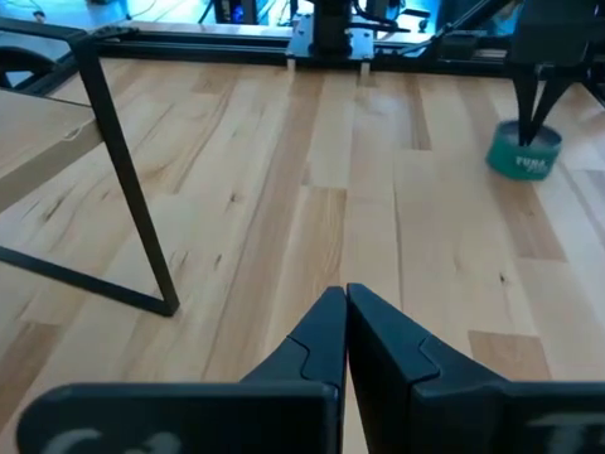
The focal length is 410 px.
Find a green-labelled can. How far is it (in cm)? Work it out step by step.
Pixel: (523, 163)
Edges: (493, 139), (553, 161)
Span in pixels = sqrt((553 - 493)**2 + (161 - 139)**2) = 64 px
Physical span ~ 5.8 cm
Depth = focal length * physical span / span in pixels = 410 * 5.8 / 64 = 37.2 cm
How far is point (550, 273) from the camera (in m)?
0.307
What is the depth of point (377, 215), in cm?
35.6
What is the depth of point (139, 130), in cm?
46.1
